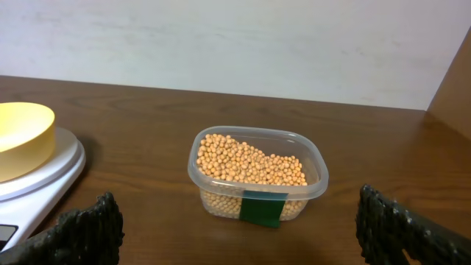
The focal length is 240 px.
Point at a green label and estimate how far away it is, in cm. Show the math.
Pixel: (263, 208)
Opposite edges: (241, 204), (282, 211)
Size in pixels = √((282 − 241)² + (211 − 204)²) = 42 px
True size ≈ 4.7 cm
Depth = focal length × true size / size in pixels = 240 × 4.7 / 42 = 26.9 cm
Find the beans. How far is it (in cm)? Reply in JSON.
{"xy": [250, 160], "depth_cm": 29.3}
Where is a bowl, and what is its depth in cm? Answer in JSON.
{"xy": [22, 132], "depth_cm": 31.1}
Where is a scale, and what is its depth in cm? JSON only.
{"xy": [51, 173], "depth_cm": 28.2}
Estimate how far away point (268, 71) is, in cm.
59.2
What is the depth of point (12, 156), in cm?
24.2
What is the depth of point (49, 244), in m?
0.065
